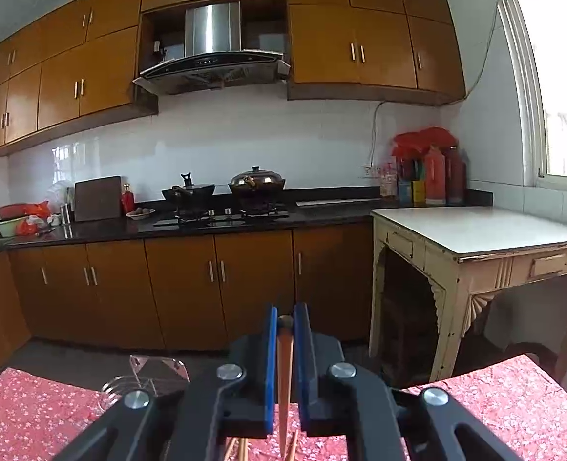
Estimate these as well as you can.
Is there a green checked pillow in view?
no
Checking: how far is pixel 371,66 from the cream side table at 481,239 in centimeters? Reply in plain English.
The distance of pixel 371,66 from the cream side table at 481,239 is about 124 cm.
